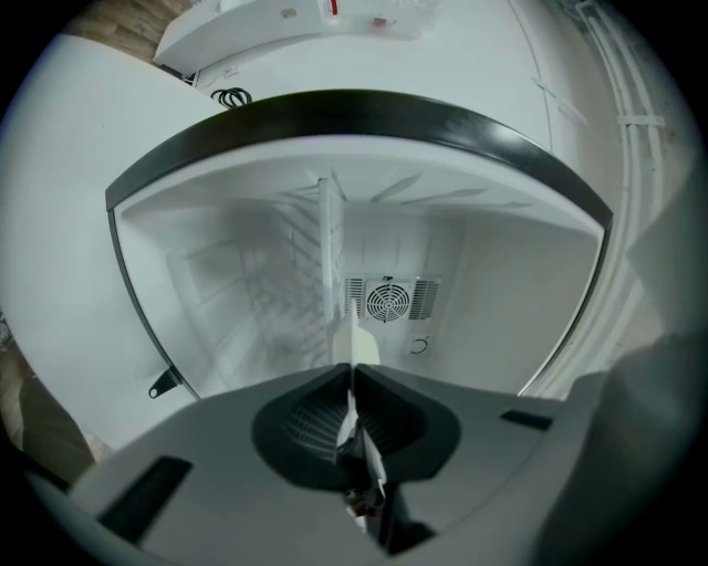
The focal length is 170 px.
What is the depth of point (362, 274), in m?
0.293
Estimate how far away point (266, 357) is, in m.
0.314
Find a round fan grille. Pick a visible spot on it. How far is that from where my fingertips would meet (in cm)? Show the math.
Where the fingertips would meet: pixel (365, 357), depth: about 11.0 cm
Round fan grille: pixel (389, 301), depth: about 30.2 cm
Ahead = object depth - fingertip depth = 30.2 - 11.0 = 19.2 cm
Right of the fingertips: about 5.9 cm
Down from the fingertips: about -1.6 cm
Distance = sqrt(ahead^2 + right^2 + down^2) = sqrt(19.2^2 + 5.9^2 + (-1.6)^2) = 20.1 cm
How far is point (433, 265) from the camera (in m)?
0.284
